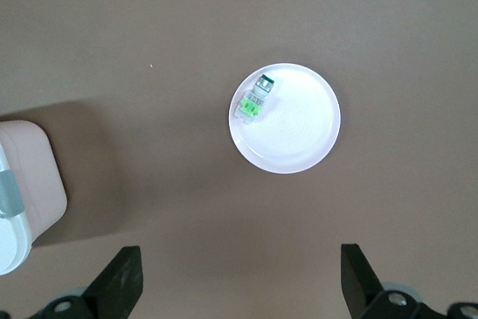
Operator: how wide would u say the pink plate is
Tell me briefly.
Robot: Just about 18.5 cm.
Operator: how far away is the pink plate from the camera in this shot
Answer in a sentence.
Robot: The camera is 57.9 cm from the pink plate.
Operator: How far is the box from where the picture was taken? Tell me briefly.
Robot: Maybe 46.8 cm.
